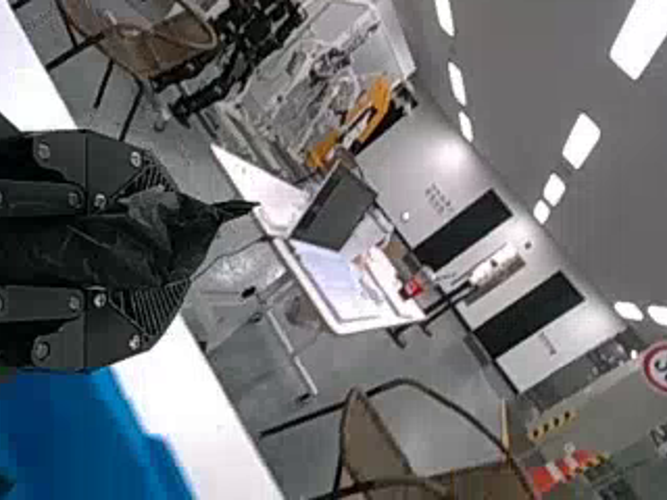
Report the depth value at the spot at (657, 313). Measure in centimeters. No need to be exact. 644cm or so.
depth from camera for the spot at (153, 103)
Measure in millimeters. It's about 2913mm away.
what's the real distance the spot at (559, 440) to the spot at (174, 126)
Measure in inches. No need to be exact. They're about 276in apart.
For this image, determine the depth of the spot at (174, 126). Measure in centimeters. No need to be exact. It's 321cm away.
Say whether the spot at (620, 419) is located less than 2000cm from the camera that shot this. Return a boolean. True
